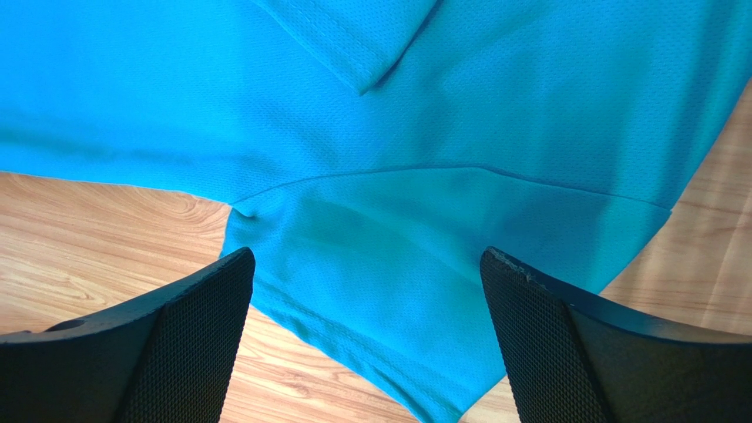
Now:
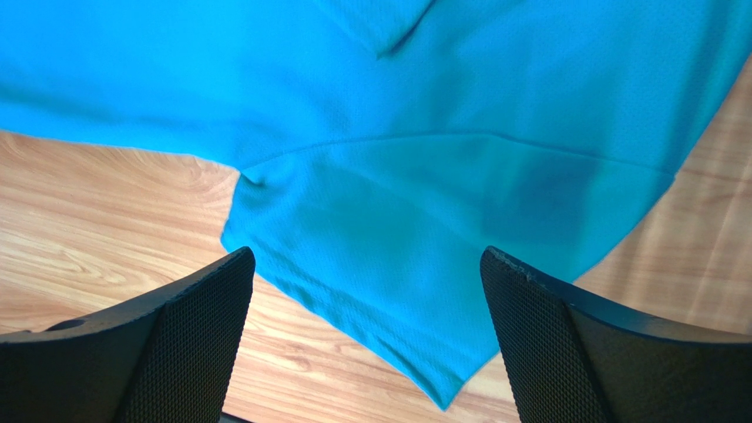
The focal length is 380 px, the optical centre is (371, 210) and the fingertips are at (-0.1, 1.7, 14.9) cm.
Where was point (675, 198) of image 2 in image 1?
[674, 230]
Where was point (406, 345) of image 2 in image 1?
[403, 375]
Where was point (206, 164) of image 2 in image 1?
[199, 198]
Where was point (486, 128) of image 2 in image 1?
[474, 162]
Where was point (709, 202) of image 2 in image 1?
[709, 235]
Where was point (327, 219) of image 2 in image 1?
[318, 252]
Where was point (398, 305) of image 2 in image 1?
[393, 335]
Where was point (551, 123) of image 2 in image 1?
[540, 157]
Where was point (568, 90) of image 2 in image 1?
[557, 123]
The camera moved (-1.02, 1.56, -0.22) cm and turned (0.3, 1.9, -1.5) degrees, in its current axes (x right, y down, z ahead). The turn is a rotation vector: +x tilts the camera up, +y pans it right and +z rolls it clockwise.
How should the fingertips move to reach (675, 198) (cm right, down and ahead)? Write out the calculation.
Match in image 1: (674, 230)
Lens distortion: small
With the camera's turn undone = (674, 230) rotated by (-0.3, -1.9, 1.5) degrees = (653, 239)
Shift in y = 239 - 198 = 41 px
Pixels from centre = 239 - 210 = 29 px
Depth = (focal length * move down - pixels from centre * move ahead) / shift = (380 * 1.56 - 29 * (-0.22)) / 41 = (592.8 - (-6.38)) / 41 = 599.18 / 41 = 14.6 cm
Right of the camera: about 11.9 cm
Down from the camera: about -0.5 cm
Offset = (right, down, depth) - fingertips = (11.9, -0.5, 14.6) - (-0.1, 1.7, 14.9) = (12.0, -2.2, -0.3) cm
Would closing now pinch that exact spot? no
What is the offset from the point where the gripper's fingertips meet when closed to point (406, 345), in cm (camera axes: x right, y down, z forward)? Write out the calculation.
Match in image 1: (403, 375)
Lens distortion: small
With the camera's turn undone = (403, 375) rotated by (-0.3, -1.9, 1.5) degrees = (386, 378)
Shift in y = 378 - 345 = 33 px
Pixels from centre = 378 - 210 = 168 px
Depth = (focal length * move down - pixels from centre * move ahead) / shift = (380 * 1.56 - 168 * (-0.22)) / 33 = (592.8 - (-36.96)) / 33 = 629.76 / 33 = 19.1 cm
Right of the camera = (x - centre x) * depth / focal length = (406 - 371) * 19.1 / 380 = 1.8 cm
Down from the camera = (y - centre y) * depth / focal length = (345 - 210) * 19.1 / 380 = 6.8 cm
Offset = (right, down, depth) - fingertips = (1.8, 6.8, 19.1) - (-0.1, 1.7, 14.9) = (1.9, 5.1, 4.2) cm
Would closing now pinch that exact spot? no
